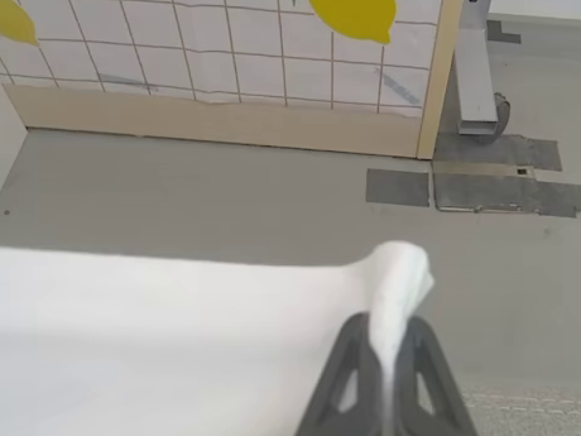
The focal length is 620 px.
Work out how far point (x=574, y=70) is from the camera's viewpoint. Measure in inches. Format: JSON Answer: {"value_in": 32.1}
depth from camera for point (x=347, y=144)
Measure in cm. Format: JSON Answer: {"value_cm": 72.5}
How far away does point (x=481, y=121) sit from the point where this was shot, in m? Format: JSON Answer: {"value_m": 0.665}
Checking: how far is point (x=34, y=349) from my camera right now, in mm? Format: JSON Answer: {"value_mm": 180}
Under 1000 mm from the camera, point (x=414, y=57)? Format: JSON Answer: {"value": true}
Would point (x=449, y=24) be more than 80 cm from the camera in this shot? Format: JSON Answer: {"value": false}
